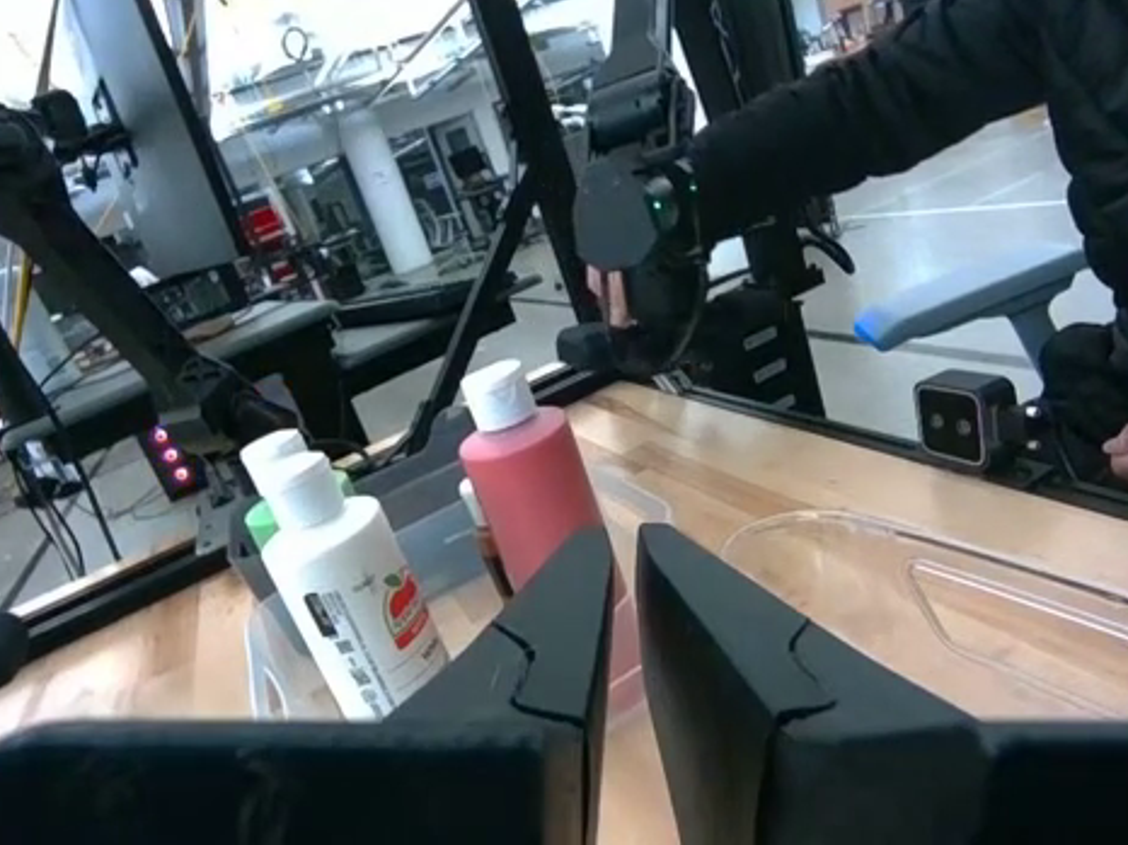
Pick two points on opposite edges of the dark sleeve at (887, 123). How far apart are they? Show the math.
True size: about 8.8 cm
Edges: (854, 56), (909, 166)
Size in the image = sqrt((909 - 854)^2 + (166 - 56)^2) = 123 px
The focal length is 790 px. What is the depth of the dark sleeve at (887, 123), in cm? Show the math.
Depth = focal length * true size / size in the image = 790 * 8.8 / 123 = 56.5 cm
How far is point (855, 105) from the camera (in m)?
0.55
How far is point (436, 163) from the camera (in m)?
3.70
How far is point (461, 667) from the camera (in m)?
0.07
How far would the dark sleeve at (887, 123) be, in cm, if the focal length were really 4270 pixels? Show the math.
Depth = focal length * true size / size in the image = 4270 * 8.8 / 123 = 305.5 cm
